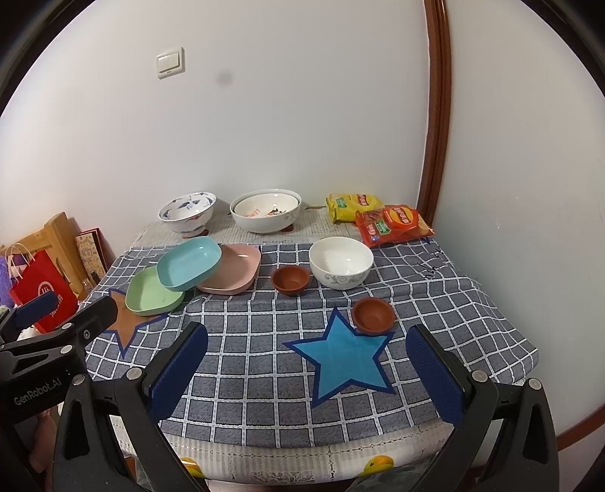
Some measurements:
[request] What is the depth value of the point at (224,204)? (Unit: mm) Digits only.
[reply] 705
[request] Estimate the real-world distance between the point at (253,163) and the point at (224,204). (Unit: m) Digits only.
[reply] 0.163
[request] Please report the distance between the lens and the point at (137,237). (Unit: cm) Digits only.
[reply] 60.6
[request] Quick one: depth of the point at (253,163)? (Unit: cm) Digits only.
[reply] 64.5
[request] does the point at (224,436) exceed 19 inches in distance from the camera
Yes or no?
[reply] No.
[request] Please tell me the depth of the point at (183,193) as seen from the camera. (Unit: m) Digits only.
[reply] 0.663
